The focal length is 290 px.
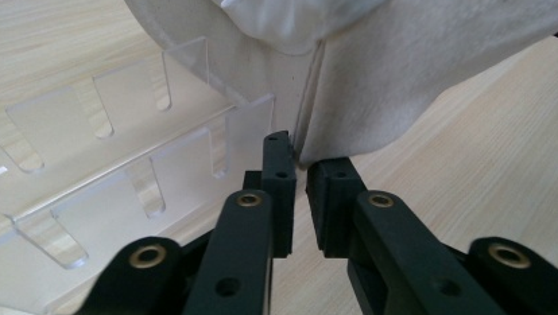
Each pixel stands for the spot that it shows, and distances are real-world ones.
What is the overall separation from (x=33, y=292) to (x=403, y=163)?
226 millimetres

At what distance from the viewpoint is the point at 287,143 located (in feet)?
0.361

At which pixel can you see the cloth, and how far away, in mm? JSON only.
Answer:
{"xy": [398, 77], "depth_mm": 86}

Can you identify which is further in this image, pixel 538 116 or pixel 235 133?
pixel 538 116

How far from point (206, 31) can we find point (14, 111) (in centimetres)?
10.3

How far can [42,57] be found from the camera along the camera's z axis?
0.261 metres

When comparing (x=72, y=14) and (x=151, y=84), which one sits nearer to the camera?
(x=151, y=84)

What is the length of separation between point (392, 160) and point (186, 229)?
15.1cm

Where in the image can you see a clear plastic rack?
(95,171)

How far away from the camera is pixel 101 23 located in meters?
0.298

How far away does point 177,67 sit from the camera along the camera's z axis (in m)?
0.179

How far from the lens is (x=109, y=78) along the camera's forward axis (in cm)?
15.5

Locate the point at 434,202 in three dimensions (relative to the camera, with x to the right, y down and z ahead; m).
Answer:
(0.106, 0.031, 0.198)

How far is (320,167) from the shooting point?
0.095 metres

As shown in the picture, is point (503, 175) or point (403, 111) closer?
point (403, 111)

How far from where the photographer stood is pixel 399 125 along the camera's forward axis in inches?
3.96

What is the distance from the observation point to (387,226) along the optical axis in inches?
2.60

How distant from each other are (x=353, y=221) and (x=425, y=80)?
0.048 metres

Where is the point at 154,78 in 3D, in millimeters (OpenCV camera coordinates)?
(-74, -47, 174)
